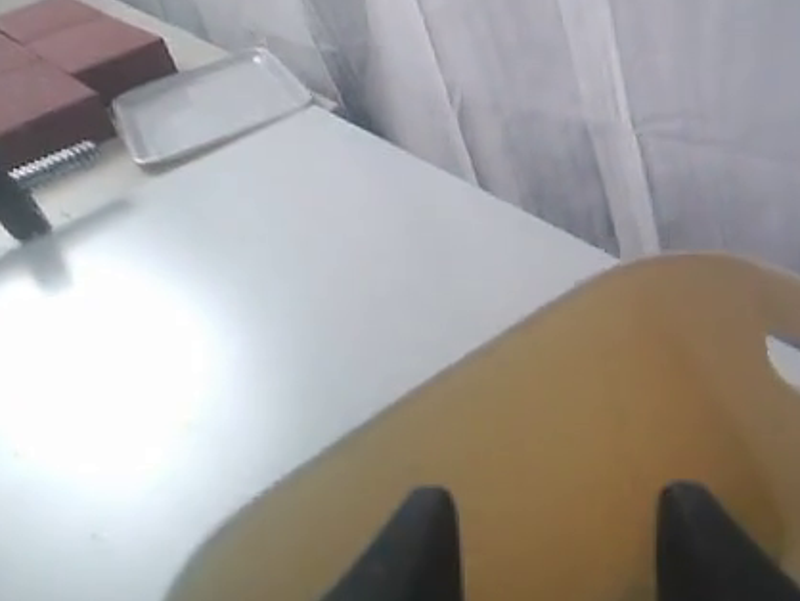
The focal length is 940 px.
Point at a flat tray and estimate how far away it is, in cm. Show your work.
Position in the image: (209, 110)
Endpoints: (123, 140), (287, 70)
Size in the image = √((287 - 123)² + (140 - 70)²) = 178 px
Actual size ≈ 18.3 cm
Depth = focal length × actual size / size in the image = 940 × 18.3 / 178 = 96.6 cm
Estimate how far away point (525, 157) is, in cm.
74.6
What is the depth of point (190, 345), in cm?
63.5
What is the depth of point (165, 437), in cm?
56.4
